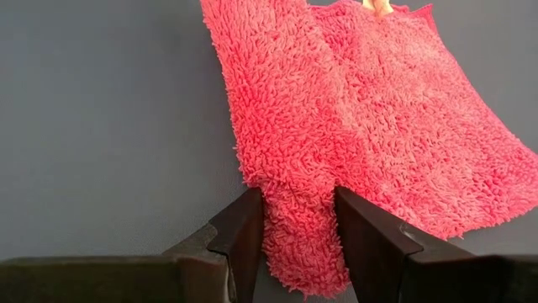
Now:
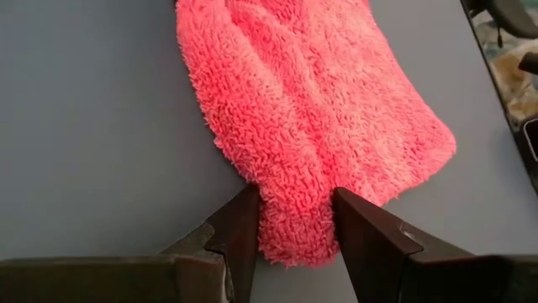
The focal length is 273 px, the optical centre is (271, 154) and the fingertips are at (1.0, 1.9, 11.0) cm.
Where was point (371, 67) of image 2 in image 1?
[435, 91]
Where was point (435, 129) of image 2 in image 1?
[523, 160]
